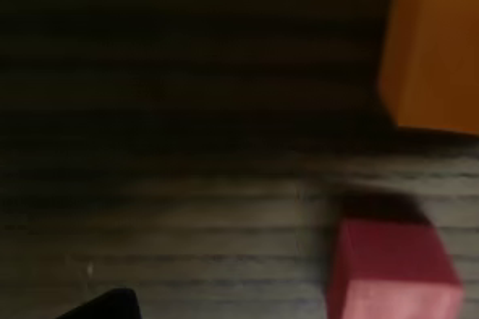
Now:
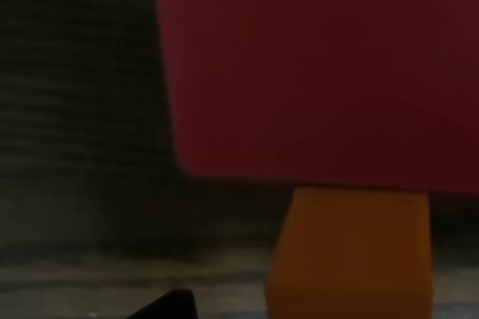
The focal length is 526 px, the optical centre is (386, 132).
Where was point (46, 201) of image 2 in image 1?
out of view
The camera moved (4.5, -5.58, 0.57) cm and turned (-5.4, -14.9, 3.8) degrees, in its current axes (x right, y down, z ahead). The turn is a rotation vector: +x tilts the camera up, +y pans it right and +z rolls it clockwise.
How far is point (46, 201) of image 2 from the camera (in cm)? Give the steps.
Match in image 1: out of view, so can't triangulate
Depth by eye ≈ 10.4 cm
